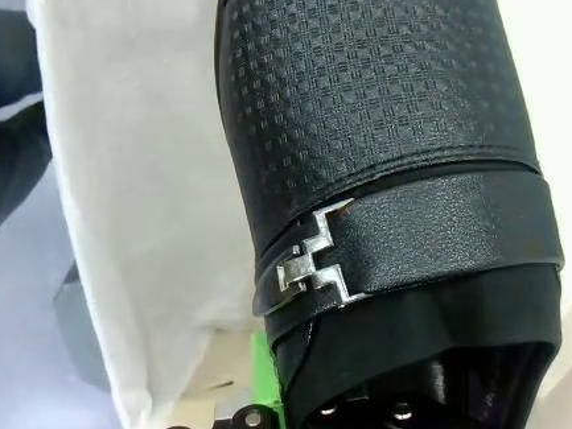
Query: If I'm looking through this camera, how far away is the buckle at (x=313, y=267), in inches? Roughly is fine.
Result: Roughly 4 inches.
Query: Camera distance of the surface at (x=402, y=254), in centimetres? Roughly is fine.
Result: 9 centimetres.
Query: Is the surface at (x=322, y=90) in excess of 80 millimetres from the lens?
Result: Yes
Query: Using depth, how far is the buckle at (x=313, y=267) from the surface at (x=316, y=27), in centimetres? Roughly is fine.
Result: 6 centimetres or so.
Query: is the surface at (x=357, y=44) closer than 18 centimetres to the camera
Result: Yes
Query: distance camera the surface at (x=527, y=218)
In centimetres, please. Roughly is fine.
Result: Looks like 10 centimetres.
